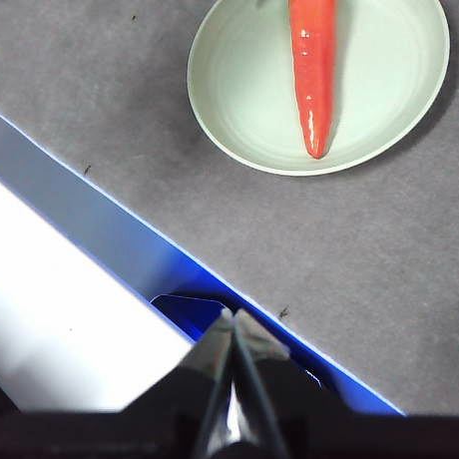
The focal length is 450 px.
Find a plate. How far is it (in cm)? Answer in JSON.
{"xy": [246, 90], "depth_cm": 38.2}
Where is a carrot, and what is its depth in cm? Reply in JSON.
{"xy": [313, 70], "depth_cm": 33.8}
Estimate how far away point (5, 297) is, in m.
0.39
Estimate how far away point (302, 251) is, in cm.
33.8
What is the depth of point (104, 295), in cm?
37.1
